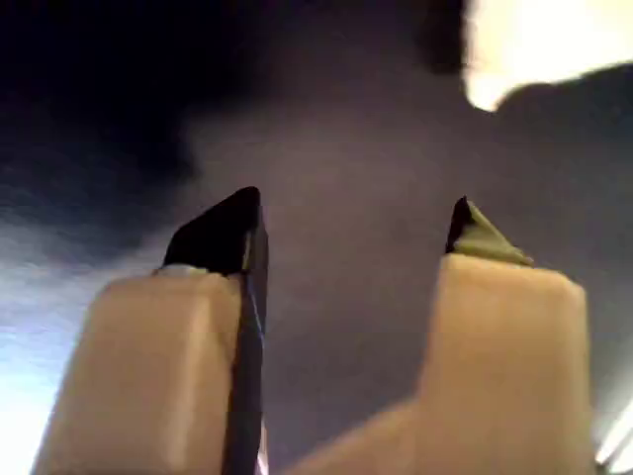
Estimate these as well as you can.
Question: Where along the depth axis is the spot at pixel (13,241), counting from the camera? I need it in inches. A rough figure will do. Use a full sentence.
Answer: Looking through the camera, the spot at pixel (13,241) is about 6 inches away.

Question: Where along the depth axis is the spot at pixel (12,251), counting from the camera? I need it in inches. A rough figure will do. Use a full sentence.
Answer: Looking through the camera, the spot at pixel (12,251) is about 6 inches away.

